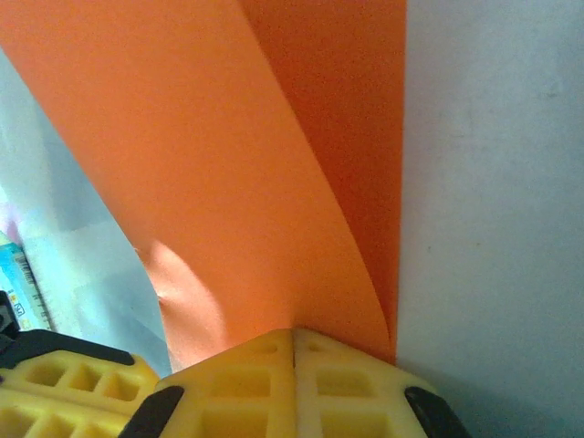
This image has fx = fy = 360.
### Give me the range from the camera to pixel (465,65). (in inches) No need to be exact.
I'd estimate 2 inches.

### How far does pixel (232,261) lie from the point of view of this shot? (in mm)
99 millimetres from the camera.

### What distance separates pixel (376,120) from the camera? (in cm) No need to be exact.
6 centimetres or so.

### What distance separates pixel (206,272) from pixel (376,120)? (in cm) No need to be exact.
It's about 7 centimetres.

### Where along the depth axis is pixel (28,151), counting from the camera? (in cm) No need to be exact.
22 centimetres, roughly.

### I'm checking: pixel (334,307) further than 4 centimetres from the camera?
Yes

